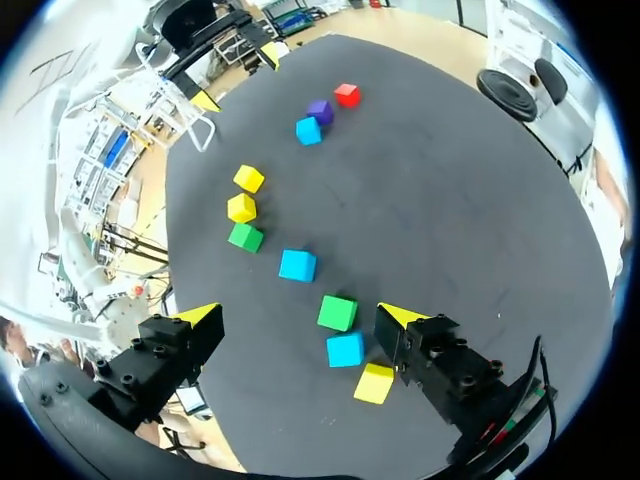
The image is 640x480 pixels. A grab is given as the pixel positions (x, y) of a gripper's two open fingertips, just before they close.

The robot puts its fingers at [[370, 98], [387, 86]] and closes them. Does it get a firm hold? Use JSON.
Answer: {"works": false, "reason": "misses"}

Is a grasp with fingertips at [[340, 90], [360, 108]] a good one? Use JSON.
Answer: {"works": true}

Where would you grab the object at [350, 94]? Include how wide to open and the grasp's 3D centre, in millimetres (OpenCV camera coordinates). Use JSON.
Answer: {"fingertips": [[336, 108], [360, 90]], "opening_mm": 65, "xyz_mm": [73, -229, 305]}

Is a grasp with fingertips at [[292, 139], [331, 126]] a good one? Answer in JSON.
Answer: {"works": true}

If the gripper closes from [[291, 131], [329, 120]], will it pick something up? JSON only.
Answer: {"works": false, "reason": "blocked"}

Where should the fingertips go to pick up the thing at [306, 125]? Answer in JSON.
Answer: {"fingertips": [[295, 138], [327, 130]]}

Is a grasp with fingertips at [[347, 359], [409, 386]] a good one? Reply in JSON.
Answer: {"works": false, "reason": "blocked"}

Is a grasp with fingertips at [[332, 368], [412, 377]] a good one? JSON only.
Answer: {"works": false, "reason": "blocked"}

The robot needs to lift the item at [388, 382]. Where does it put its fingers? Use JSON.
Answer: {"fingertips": [[352, 373], [398, 384]]}

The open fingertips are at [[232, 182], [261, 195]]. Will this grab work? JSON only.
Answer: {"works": false, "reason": "blocked"}

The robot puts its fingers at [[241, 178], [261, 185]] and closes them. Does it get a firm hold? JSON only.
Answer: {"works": true}

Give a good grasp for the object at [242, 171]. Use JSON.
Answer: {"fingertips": [[239, 199], [260, 164]]}

